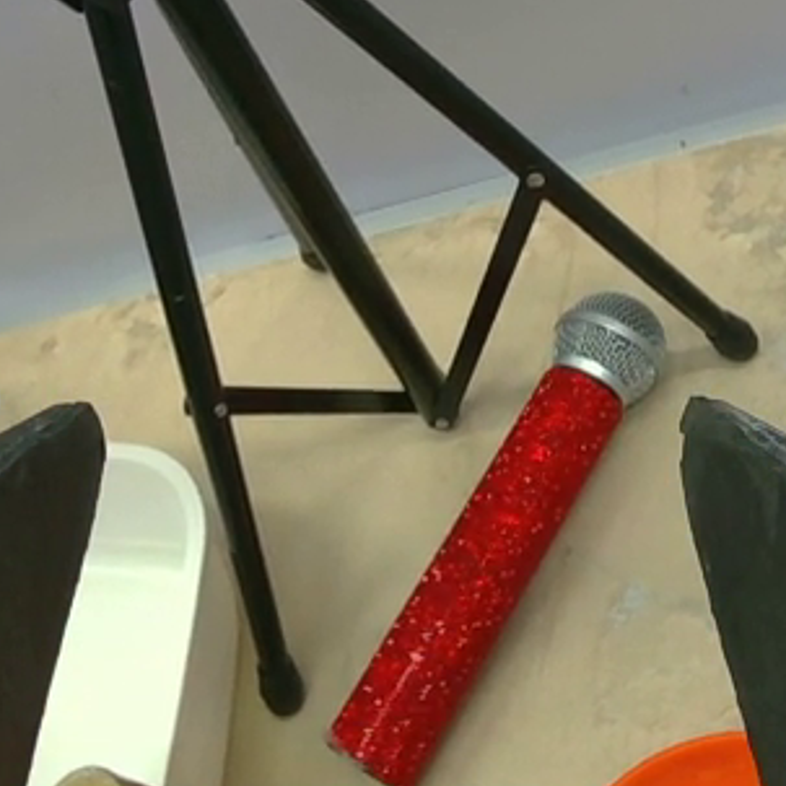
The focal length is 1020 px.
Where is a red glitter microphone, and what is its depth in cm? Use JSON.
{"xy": [405, 701], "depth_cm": 38.7}
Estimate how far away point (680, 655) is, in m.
0.40
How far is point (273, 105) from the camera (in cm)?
34.6
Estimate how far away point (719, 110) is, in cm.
57.4
